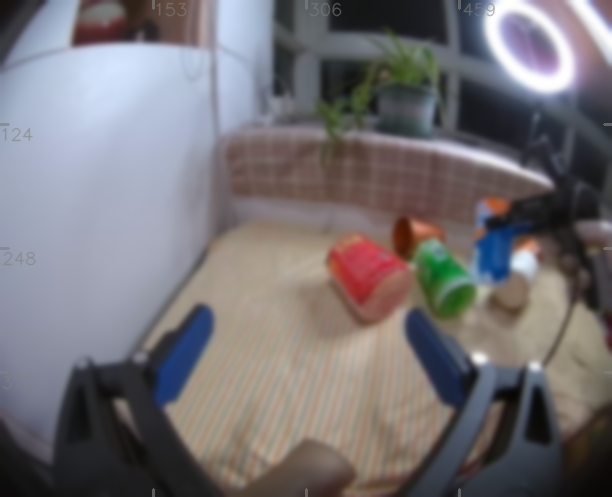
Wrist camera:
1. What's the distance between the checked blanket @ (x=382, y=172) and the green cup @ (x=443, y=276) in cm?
21.6 centimeters.
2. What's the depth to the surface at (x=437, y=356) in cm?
7.2 centimeters.
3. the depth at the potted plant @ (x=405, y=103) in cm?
40.1 centimeters.
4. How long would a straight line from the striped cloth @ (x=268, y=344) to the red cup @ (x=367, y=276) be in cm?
14.3 centimeters.
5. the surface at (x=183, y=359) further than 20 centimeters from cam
No.
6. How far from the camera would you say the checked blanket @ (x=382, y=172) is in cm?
40.0 centimeters.
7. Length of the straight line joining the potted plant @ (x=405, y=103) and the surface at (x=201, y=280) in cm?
52.2 centimeters.
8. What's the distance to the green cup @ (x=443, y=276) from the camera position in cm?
27.7 centimeters.
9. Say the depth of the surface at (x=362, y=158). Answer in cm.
39.8 centimeters.
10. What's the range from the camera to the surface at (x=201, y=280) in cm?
36.0 centimeters.
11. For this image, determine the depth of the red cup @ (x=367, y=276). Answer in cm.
26.1 centimeters.
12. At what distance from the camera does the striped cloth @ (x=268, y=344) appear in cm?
26.2 centimeters.
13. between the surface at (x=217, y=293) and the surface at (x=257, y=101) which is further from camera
The surface at (x=257, y=101).
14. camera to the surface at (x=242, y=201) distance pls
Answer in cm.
51.2 centimeters.
